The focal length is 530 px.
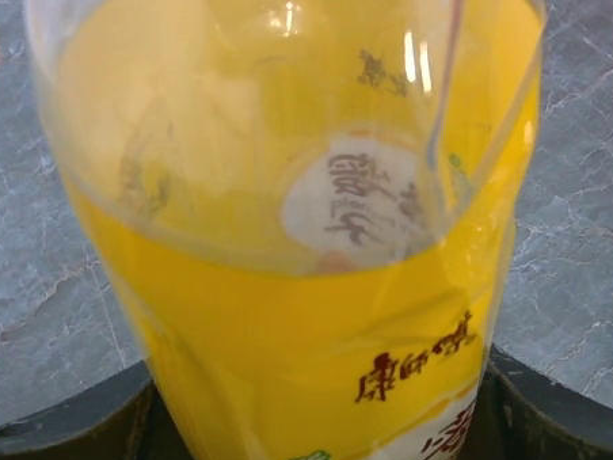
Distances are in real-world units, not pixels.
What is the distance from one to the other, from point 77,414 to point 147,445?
13mm

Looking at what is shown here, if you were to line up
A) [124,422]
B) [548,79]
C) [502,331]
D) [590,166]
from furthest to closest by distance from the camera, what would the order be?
[548,79], [590,166], [502,331], [124,422]

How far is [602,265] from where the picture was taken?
0.773 ft

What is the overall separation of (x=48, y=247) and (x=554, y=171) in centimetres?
24.5

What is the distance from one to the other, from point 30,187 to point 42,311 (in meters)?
0.065

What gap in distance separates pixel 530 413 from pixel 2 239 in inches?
9.78

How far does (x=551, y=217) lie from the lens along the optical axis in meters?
0.248

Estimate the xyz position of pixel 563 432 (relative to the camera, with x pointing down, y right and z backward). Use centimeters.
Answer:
(2.8, 3.5, -6.9)

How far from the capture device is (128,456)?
0.268 ft

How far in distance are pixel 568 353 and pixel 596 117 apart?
0.431 feet

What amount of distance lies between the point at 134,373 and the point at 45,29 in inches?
10.32

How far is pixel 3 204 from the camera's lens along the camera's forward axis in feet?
0.858

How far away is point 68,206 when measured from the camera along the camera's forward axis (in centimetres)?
25.9

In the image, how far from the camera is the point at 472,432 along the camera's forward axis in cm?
10.7

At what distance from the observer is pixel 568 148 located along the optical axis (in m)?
0.265

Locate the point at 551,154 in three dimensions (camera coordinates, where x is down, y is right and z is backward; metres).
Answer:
(-0.038, 0.124, -0.264)

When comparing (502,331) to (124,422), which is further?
(502,331)

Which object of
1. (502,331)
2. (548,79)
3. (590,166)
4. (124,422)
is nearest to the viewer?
(124,422)

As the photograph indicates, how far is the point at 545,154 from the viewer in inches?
10.38

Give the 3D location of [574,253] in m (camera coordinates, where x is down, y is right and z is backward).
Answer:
(0.011, 0.124, -0.239)

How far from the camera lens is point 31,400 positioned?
8.61 inches

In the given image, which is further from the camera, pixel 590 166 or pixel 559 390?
pixel 590 166

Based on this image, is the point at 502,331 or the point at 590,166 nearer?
the point at 502,331
